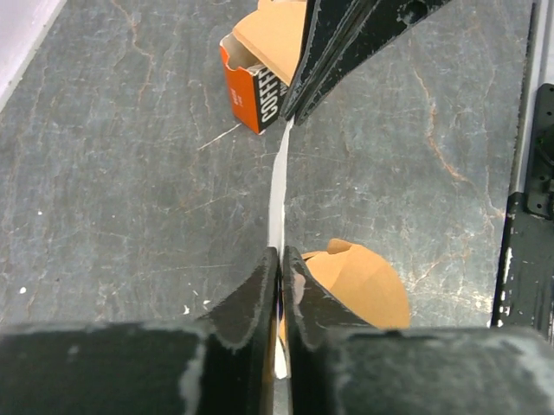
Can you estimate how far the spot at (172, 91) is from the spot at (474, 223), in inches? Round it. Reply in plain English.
18 inches or so.
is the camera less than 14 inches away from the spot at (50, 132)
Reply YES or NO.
NO
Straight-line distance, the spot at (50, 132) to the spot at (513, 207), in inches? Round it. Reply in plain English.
Roughly 25 inches in a straight line.
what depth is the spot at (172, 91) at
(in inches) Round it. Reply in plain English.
Approximately 21 inches.
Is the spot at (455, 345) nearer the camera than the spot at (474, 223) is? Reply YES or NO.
YES
